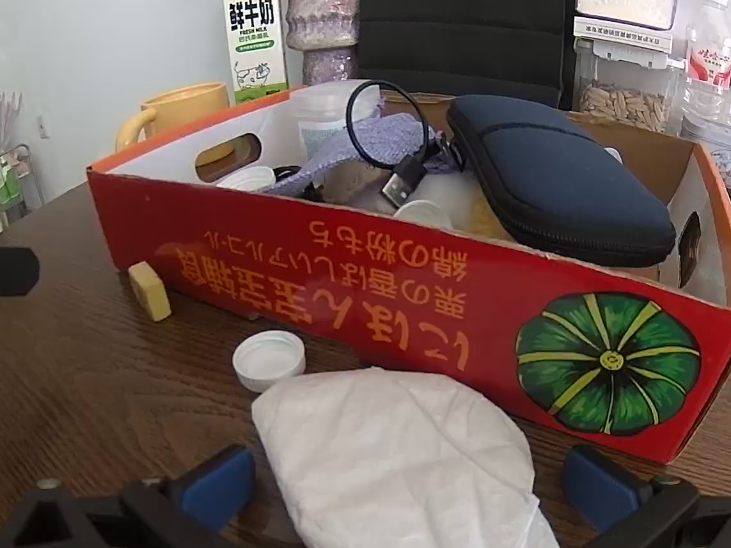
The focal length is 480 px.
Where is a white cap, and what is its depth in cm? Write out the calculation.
Position in the image: (270, 360)
Edges: (236, 374), (303, 342)
Span in pixels = sqrt((303 - 236)**2 + (374 - 342)**2) = 74 px
True span ~ 3.1 cm
Distance from the camera = focal length * true span / span in pixels = 480 * 3.1 / 74 = 20.1 cm
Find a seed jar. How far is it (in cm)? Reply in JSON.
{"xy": [621, 94], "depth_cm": 41.4}
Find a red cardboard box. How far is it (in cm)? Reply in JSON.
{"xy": [410, 293], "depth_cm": 16.1}
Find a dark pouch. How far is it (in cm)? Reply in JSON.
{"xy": [557, 184], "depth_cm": 15.3}
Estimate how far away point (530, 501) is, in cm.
13.1
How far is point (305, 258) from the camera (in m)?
0.174
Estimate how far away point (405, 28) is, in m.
0.481
